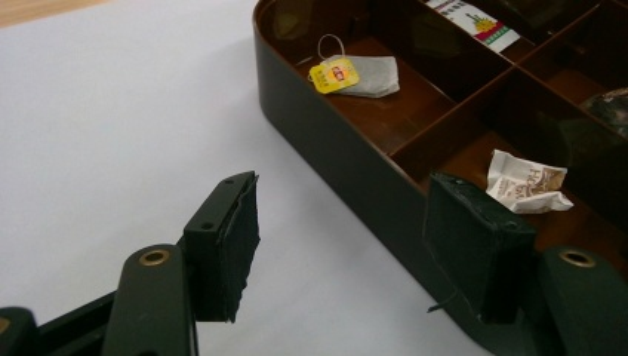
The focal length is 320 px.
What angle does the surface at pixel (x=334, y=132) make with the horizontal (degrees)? 90
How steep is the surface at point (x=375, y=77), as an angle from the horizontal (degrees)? 7
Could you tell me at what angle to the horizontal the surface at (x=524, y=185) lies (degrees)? 19
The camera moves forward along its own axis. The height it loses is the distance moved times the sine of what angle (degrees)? 59
